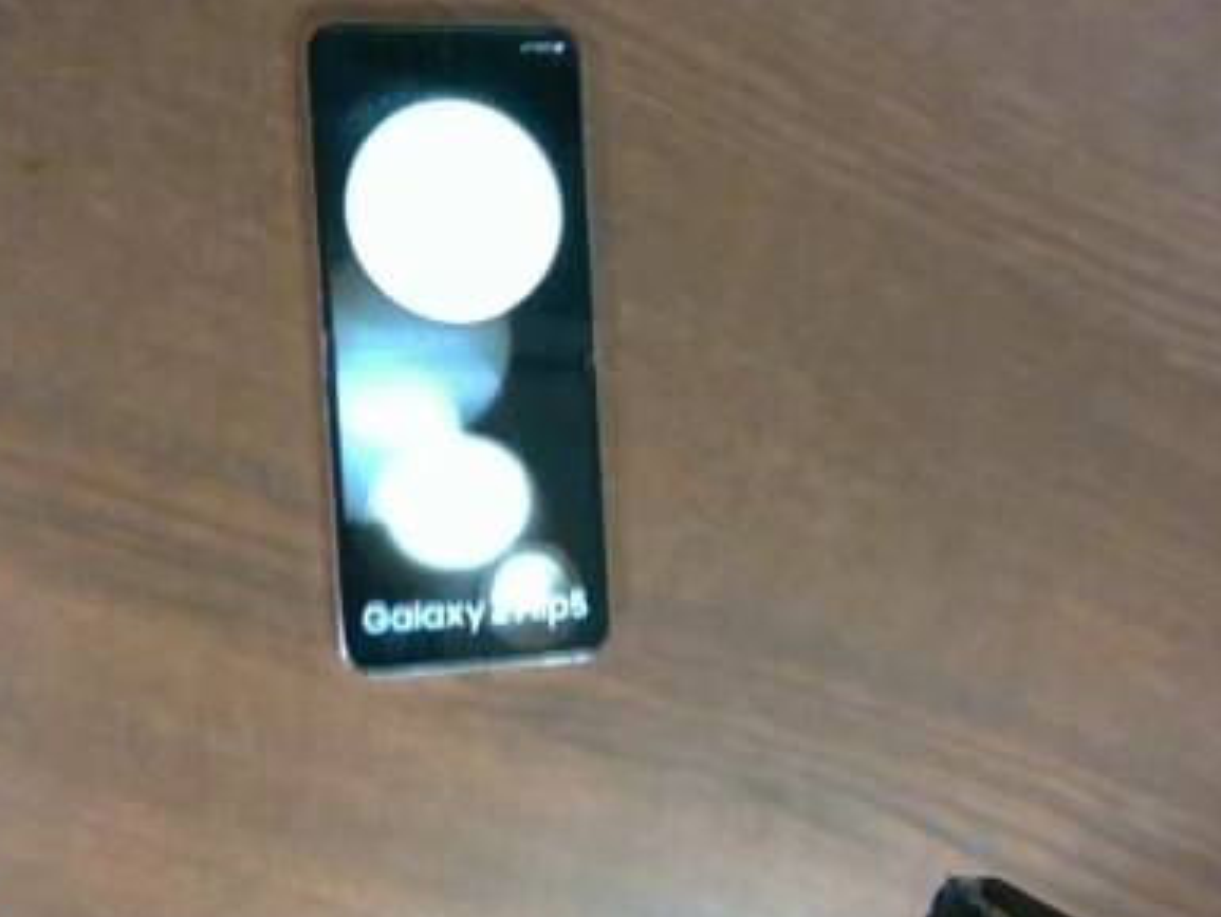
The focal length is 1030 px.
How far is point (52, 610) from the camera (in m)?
0.259
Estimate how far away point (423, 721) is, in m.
0.275
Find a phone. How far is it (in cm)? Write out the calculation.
Location: (445, 103)
Edges: (326, 351), (592, 335)
Apparent size = sqrt((592 - 326)**2 + (351 - 335)**2) = 266 px
Real size ~ 7.1 cm
Distance = focal length * real size / apparent size = 1030 * 7.1 / 266 = 27.5 cm
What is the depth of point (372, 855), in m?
0.274
